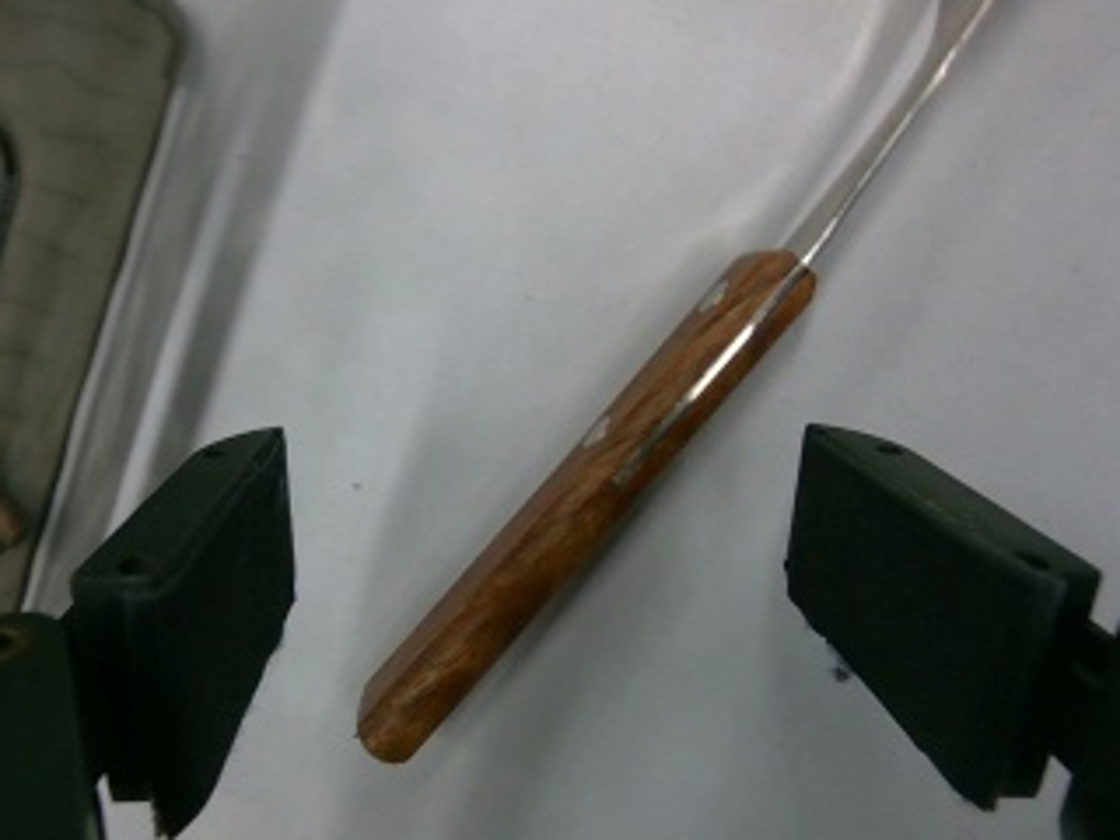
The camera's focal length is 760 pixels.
[request] Along its longest axis, how long is the wooden handle at <537, 554>, in centimetres? Don't use digits.
[reply] ten centimetres
[request] Compute the depth of the wooden handle at <537, 554> in camera coordinates. (in centimetres) Don't use digits.
[reply] twelve centimetres
